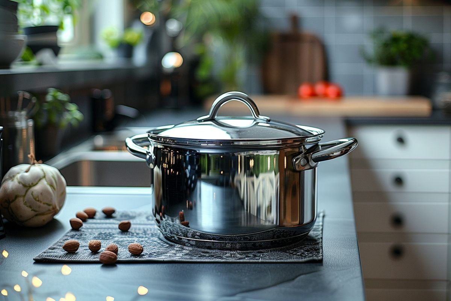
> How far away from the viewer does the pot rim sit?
Around 1.15m.
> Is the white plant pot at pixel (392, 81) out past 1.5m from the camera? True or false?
true
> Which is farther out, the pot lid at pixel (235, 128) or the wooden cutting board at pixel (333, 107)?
The wooden cutting board is the more distant one.
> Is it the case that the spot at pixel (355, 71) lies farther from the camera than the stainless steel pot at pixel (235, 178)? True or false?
true
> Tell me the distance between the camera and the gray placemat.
Depth: 1.21m.
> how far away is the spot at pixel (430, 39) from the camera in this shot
Somewhere near 3.62m.
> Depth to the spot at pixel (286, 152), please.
I'd say 1.18m.
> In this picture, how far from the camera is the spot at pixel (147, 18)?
I'd say 3.20m.
